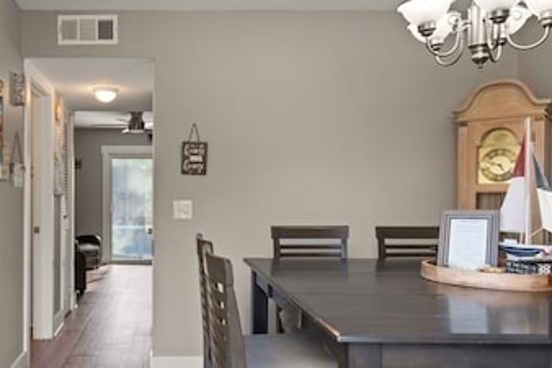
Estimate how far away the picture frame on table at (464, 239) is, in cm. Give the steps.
Opposite edges: (439, 239), (498, 239)
Real size ≈ 22.6 cm
Apparent size = 498 − 439 = 59 px
Focal length ≈ 570 px
Depth = focal length × real size / apparent size = 570 × 22.6 / 59 = 218.3 cm
